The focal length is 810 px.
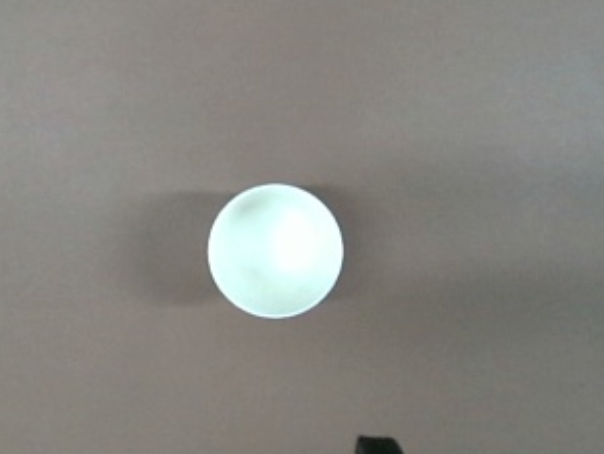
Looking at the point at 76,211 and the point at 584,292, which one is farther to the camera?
the point at 584,292

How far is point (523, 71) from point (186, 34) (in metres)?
0.229

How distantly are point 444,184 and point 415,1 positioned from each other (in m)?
0.125

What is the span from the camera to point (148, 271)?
54.5 centimetres

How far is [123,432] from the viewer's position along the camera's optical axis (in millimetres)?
552

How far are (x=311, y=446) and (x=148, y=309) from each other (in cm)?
14.6

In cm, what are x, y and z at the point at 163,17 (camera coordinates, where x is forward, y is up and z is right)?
(53.2, 14.1, -9.4)

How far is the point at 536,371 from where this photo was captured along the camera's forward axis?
1.925 feet

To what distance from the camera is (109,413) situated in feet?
1.802

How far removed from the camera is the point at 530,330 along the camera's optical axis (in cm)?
58.4

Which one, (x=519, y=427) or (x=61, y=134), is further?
(x=519, y=427)

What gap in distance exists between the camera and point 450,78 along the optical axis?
1.845 feet

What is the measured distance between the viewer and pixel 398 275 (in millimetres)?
569

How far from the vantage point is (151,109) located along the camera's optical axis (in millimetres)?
536

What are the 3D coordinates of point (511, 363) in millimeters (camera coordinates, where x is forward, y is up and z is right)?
(584, -91, 138)

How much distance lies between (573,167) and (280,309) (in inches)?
9.36

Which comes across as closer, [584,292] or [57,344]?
[57,344]

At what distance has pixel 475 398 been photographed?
22.94 inches

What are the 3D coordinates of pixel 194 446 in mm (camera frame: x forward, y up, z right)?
(559, -150, -75)

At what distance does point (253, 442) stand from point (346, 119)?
229 millimetres

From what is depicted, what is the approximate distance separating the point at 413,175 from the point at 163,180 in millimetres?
169
